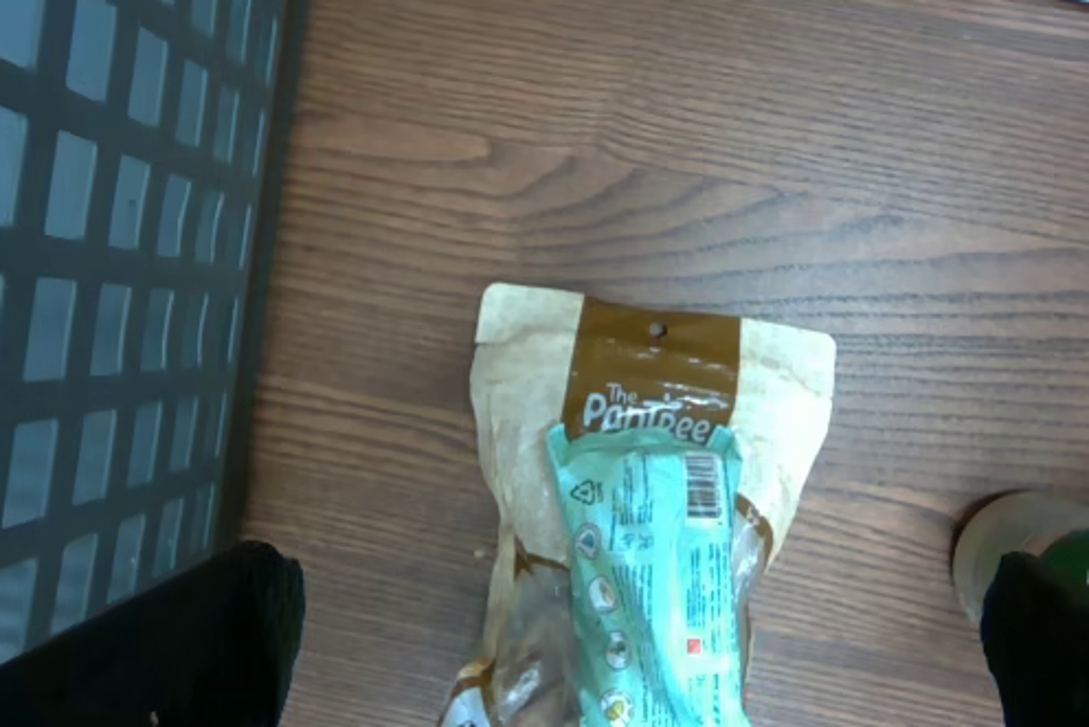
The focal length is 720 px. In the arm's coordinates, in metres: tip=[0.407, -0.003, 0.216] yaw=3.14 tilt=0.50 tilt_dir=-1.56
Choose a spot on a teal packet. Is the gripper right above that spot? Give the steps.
Teal packet: at (648, 484)
Going straight down, the gripper lands at: (635, 439)
Offset right in the image ≈ 0.005 m
Offset up in the image ≈ -0.016 m
Image right, in the arm's axes = (cos(yaw), sin(yaw)) = (cos(3.14), sin(3.14)) = (-1.000, 0.002)
Image up, in the arm's axes = (-sin(yaw), cos(yaw)) = (-0.002, -1.000)
Move = offset right × image right + offset up × image up = 0.005 × (-1.000, 0.002) + (-0.016) × (-0.002, -1.000) = (-0.005, 0.016) m
Goal = tip + move = (0.407, -0.003) + (-0.005, 0.016) = (0.402, 0.013) m
Length of the move = √((-0.005)² + 0.016²) = 0.017 m
Lined up (within 0.02 m)? 0.017 < 0.02, so yes
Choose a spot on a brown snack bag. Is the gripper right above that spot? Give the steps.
Brown snack bag: at (596, 365)
Going straight down, the gripper lands at: (635, 439)
Offset right in the image ≈ -0.016 m
Offset up in the image ≈ 0.028 m
Image right, in the arm's axes = (cos(yaw), sin(yaw)) = (cos(3.14), sin(3.14)) = (-1.000, 0.002)
Image up, in the arm's axes = (-sin(yaw), cos(yaw)) = (-0.002, -1.000)
Move = offset right × image right + offset up × image up = -0.016 × (-1.000, 0.002) + 0.028 × (-0.002, -1.000) = (0.016, -0.028) m
Goal = tip + move = (0.407, -0.003) + (0.016, -0.028) = (0.423, -0.031) m
Length of the move = √(0.016² + (-0.028)²) = 0.032 m
Lined up (within 0.02 m)? 0.032 ≥ 0.02, so no
